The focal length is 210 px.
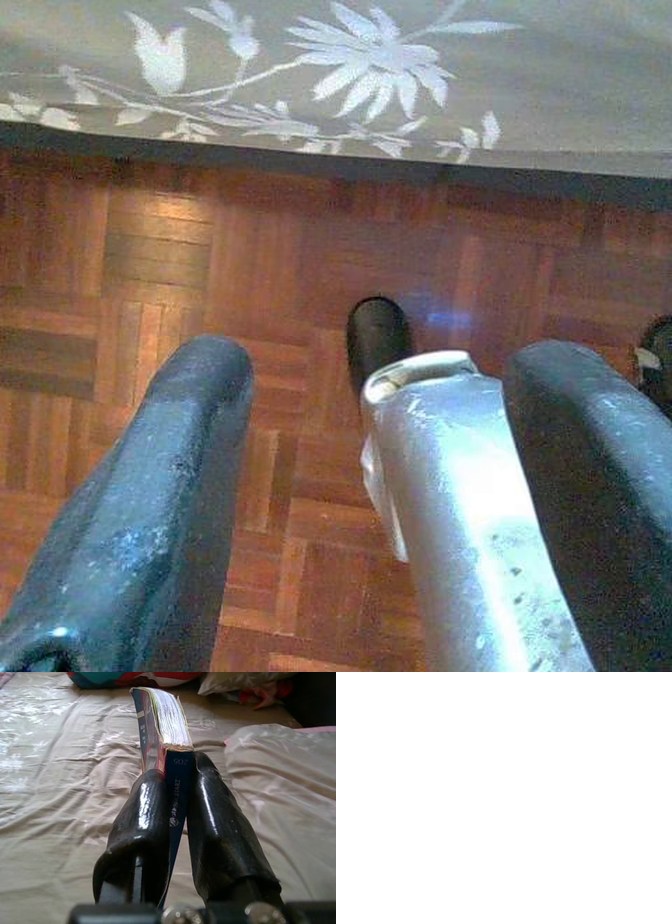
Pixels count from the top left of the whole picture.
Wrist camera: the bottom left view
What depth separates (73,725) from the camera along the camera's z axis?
772mm

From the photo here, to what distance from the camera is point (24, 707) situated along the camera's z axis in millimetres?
842

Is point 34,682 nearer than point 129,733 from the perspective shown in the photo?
No

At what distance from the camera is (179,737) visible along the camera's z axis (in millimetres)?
84

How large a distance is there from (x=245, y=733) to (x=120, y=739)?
408 millimetres

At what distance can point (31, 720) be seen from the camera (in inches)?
30.74

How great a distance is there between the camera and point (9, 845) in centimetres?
44.4

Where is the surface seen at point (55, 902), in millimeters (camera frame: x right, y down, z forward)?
(-199, 193, 375)

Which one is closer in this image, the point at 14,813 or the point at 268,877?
the point at 268,877

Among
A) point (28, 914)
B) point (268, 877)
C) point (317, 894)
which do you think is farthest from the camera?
point (28, 914)

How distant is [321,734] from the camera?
0.580m

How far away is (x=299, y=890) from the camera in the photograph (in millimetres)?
314

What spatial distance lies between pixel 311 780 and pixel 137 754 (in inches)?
18.91

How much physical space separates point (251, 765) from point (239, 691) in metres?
0.537

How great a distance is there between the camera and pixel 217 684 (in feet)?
2.673

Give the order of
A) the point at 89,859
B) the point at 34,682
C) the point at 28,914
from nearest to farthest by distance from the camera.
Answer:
the point at 28,914 < the point at 89,859 < the point at 34,682

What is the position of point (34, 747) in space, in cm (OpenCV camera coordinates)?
(-43.0, -15.9, 67.8)

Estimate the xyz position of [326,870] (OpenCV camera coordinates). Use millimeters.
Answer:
(250, 116, 322)

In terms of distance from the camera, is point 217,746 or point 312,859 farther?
point 217,746

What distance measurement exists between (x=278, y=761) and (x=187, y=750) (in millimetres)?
504

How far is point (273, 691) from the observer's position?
2.888 feet

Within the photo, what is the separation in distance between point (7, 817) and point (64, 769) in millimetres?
194

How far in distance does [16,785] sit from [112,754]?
0.905ft
